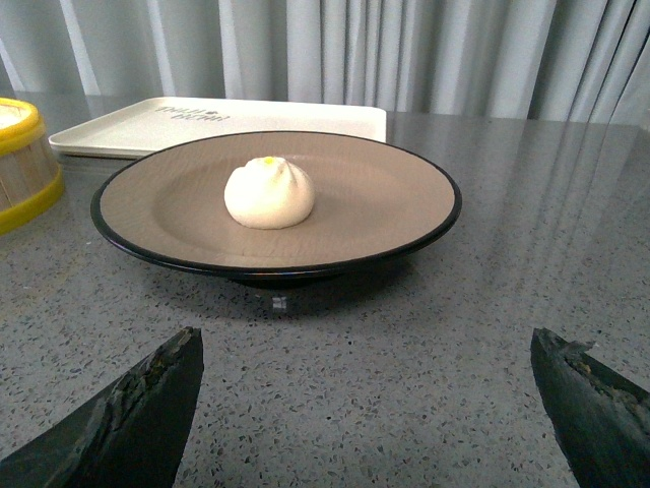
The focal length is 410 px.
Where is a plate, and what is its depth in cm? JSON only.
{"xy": [387, 202], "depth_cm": 28.2}
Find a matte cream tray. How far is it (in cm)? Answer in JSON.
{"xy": [160, 122], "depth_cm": 58.5}
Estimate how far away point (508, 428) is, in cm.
16.4
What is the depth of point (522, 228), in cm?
32.3
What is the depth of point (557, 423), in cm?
8.9
